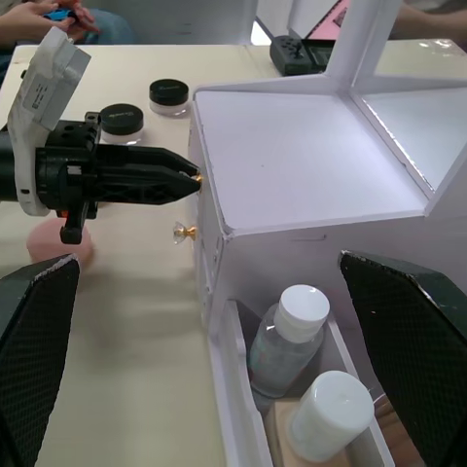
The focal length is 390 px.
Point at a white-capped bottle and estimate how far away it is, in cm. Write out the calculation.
Position in the image: (289, 336)
Endpoints: (259, 329), (307, 361)
Apparent size = √((307 - 259)² + (361 - 329)²) = 58 px
Actual size ≈ 3.3 cm
Depth = focal length × actual size / apparent size = 390 × 3.3 / 58 = 22.2 cm
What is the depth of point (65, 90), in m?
0.22
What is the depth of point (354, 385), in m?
0.17
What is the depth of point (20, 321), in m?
0.07
